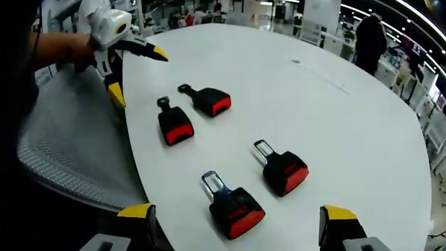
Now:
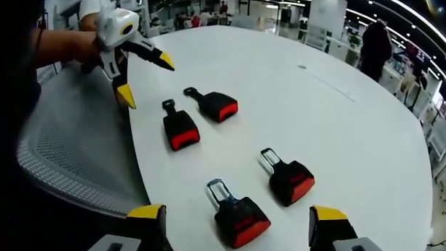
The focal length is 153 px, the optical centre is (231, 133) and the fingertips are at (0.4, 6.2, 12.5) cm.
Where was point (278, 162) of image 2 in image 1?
[271, 153]
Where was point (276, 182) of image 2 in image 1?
[269, 173]
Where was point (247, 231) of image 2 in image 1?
[241, 221]
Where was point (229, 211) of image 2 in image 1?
[223, 202]
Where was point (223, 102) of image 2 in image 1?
[216, 97]
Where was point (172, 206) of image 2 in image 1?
[168, 199]
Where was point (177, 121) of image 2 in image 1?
[172, 117]
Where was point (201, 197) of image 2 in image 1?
[196, 189]
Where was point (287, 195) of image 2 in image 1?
[281, 185]
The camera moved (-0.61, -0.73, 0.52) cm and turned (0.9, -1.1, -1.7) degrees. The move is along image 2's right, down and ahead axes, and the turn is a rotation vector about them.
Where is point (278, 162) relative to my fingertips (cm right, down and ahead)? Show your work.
In image 1: (271, 153)
Lens distortion: small
With the camera's turn undone = (271, 153) rotated by (-0.9, 1.1, 1.7) degrees = (274, 157)
Parallax in y = 157 − 162 = -5 px, too small to triangulate
Depth ≈ 21.5 cm
Right of the camera ≈ 6.9 cm
Down from the camera ≈ 4.3 cm
Offset = (right, down, depth) − fingertips = (6.9, 4.3, 21.5) − (0.4, 6.2, 12.5) = (6.5, -1.9, 9.0) cm
Is that point where the fingertips would close? no
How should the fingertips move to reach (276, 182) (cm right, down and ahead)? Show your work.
In image 1: (269, 173)
Lens distortion: small
With the camera's turn undone = (269, 173) rotated by (-0.9, 1.1, 1.7) degrees = (271, 177)
Parallax in x = 271 − 276 = -5 px, too small to triangulate
Depth ≈ 18.7 cm
Right of the camera ≈ 5.8 cm
Down from the camera ≈ 6.5 cm
Offset = (right, down, depth) − fingertips = (5.8, 6.5, 18.7) − (0.4, 6.2, 12.5) = (5.4, 0.3, 6.2) cm
Is that point where the fingertips would close? no
